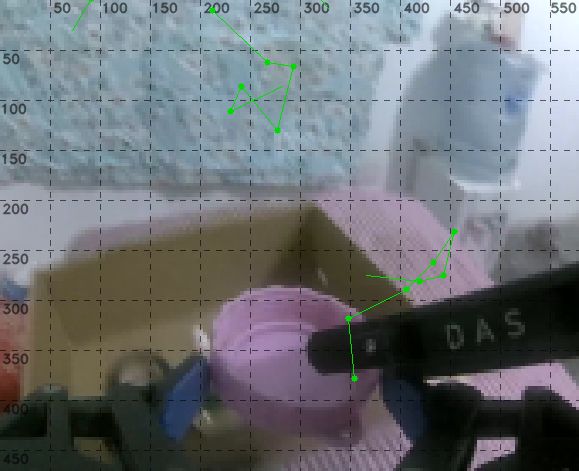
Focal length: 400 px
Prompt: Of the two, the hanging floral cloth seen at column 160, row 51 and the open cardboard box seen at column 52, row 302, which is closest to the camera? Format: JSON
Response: {"result": "open cardboard box"}

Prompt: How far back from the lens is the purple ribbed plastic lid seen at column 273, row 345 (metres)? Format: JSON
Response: {"result_m": 0.147}

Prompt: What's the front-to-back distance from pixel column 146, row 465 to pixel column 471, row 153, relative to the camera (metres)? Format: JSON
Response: {"result_m": 0.934}

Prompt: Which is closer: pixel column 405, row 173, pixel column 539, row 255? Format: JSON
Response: {"result": "pixel column 405, row 173"}

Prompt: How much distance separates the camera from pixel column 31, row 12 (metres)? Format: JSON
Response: {"result_m": 0.644}

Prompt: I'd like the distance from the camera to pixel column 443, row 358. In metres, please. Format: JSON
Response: {"result_m": 0.088}

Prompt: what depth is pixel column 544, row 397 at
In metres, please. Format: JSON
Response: {"result_m": 0.079}

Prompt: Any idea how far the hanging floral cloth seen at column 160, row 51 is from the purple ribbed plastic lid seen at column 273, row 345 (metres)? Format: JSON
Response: {"result_m": 0.865}

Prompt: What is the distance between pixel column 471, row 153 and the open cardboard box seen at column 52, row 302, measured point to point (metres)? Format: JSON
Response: {"result_m": 1.018}

